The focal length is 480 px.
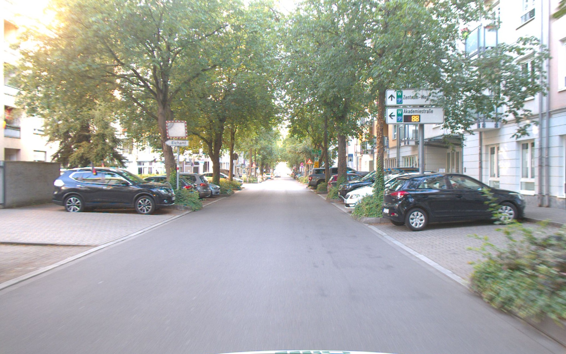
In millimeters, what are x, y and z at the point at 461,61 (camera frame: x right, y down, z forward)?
(5194, -3200, 14199)

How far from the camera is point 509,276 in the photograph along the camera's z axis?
19.4 feet

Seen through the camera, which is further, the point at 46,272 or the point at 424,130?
the point at 424,130

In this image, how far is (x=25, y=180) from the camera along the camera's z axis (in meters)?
19.7

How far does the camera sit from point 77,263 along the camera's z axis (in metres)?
8.71

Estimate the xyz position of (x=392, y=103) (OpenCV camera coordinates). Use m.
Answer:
(3.36, -2.16, 15.32)

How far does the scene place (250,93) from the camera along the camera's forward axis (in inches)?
1173

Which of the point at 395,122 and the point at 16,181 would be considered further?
the point at 16,181

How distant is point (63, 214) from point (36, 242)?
7.27m

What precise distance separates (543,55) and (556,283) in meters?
10.5

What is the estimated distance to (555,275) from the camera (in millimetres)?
5057

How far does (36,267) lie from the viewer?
8.29 metres

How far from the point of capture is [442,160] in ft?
102

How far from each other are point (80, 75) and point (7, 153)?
72.7ft

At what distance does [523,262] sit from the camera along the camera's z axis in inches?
235

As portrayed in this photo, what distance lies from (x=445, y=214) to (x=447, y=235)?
53.4 inches

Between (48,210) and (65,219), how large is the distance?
125 inches

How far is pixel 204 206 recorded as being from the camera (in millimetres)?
23699

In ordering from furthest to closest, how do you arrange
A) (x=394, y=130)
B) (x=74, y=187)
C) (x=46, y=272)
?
(x=394, y=130)
(x=74, y=187)
(x=46, y=272)

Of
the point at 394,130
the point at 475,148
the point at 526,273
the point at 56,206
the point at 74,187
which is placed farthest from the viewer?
the point at 394,130

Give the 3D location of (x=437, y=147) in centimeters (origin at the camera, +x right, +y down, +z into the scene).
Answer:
(978, -169, 3098)

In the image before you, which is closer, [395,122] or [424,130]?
[395,122]

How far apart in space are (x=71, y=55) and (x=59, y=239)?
689cm
